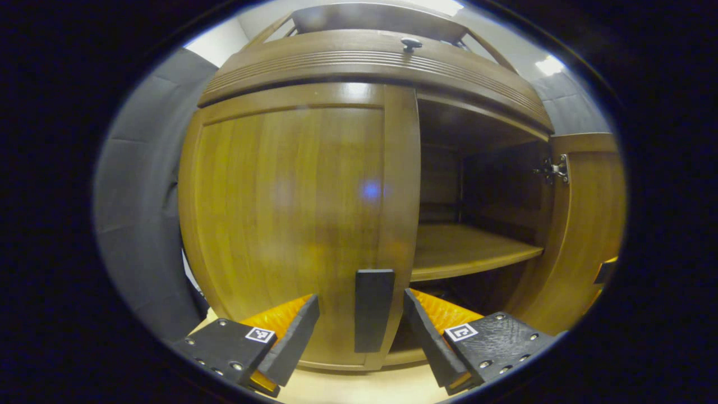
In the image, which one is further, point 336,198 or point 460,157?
point 460,157

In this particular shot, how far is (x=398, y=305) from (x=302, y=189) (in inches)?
5.78

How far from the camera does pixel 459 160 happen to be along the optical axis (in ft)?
1.29

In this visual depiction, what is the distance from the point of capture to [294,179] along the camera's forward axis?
0.13m

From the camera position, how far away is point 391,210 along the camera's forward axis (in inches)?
5.34

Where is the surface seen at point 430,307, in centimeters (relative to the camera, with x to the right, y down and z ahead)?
(5.2, 8.3, 10.1)

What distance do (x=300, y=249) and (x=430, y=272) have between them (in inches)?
5.07

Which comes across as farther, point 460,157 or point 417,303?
point 460,157

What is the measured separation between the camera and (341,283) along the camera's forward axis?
0.466 ft

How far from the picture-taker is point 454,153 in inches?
15.20

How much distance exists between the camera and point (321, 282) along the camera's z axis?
5.59 inches

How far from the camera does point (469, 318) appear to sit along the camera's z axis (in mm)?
73

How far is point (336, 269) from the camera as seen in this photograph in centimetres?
14.1

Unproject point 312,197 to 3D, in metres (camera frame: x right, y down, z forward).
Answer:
(-0.034, -0.007, 0.134)

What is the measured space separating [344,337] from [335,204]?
170 mm
